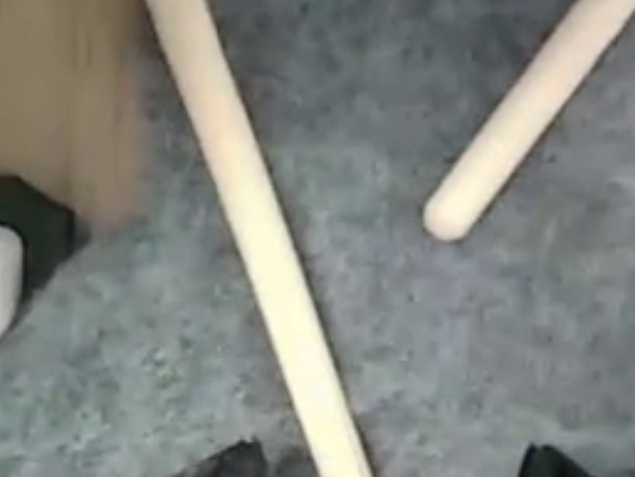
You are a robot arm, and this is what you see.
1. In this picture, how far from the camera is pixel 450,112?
Around 13.0 cm
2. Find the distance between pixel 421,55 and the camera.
Around 12.9 cm
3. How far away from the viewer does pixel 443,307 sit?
Around 13.2 cm
